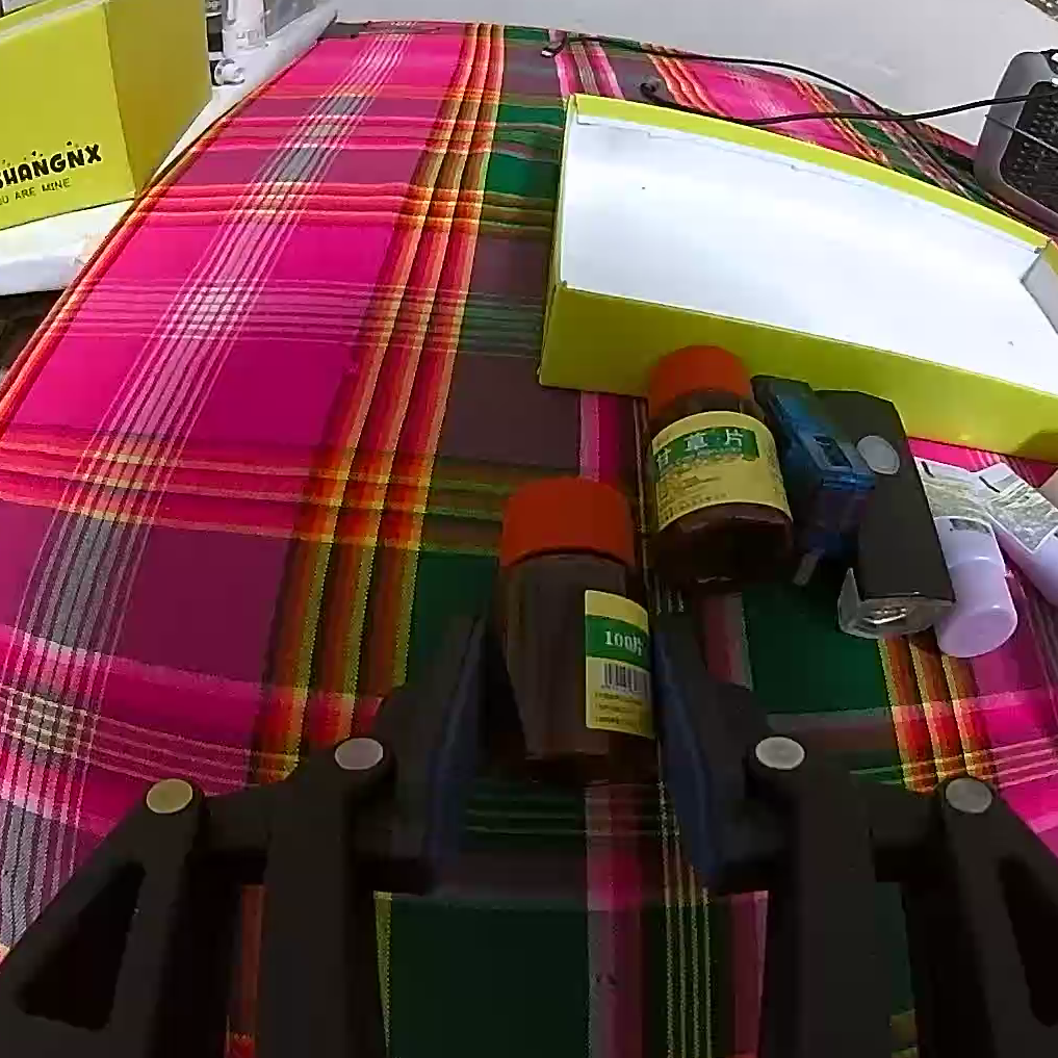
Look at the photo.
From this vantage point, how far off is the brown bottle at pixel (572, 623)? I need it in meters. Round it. 0.10
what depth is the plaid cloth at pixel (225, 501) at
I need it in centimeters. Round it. 14
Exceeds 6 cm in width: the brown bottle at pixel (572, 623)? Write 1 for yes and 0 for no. 0
